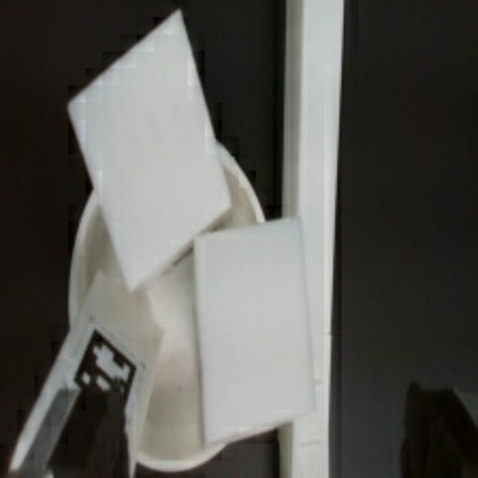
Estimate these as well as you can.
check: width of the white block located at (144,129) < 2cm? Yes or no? No.
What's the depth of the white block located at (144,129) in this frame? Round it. 10cm.
